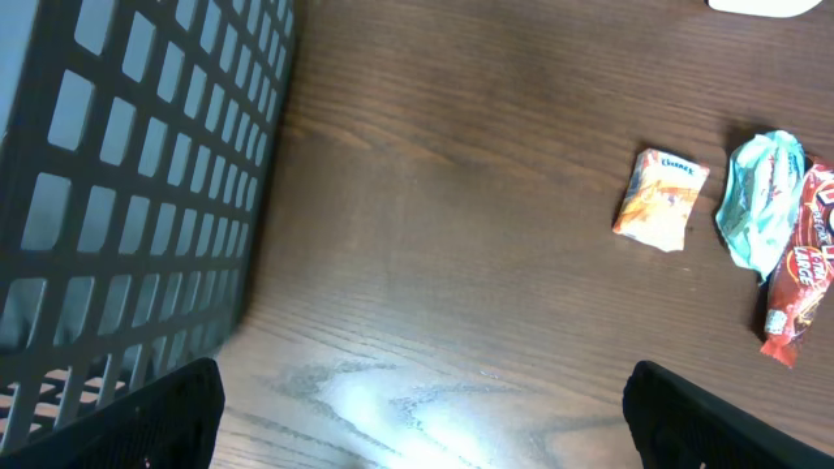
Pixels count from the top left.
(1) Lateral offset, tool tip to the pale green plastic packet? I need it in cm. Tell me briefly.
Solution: Around 26.6 cm right.
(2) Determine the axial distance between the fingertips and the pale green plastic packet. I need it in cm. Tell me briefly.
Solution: Still 23.3 cm.
